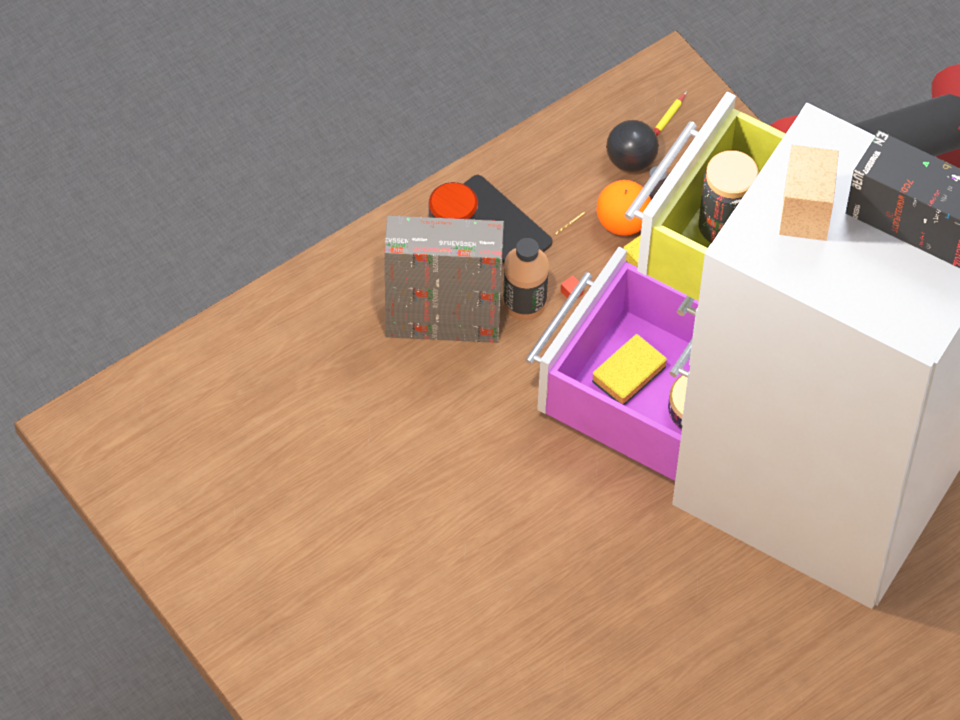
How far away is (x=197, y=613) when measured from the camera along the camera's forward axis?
4.546 metres

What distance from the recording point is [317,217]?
595.4cm

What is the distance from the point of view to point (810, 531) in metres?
4.496

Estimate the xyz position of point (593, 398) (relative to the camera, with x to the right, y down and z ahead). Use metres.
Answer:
(0.147, 0.050, 4.590)

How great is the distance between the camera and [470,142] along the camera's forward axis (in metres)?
6.039

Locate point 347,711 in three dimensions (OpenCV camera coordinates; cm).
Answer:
(-16.8, 44.5, 447.7)

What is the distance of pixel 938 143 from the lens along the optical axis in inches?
181.75

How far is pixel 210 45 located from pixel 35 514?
0.961m

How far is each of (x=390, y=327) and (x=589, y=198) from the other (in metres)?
0.357

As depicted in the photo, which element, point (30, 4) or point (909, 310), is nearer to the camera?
point (909, 310)

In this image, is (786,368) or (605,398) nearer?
(786,368)

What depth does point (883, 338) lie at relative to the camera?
13.343 ft

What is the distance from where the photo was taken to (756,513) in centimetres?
453.6

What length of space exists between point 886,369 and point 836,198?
21.7 centimetres

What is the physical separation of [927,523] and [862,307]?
2.053ft

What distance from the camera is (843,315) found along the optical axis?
4082 millimetres

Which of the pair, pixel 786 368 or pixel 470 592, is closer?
pixel 786 368
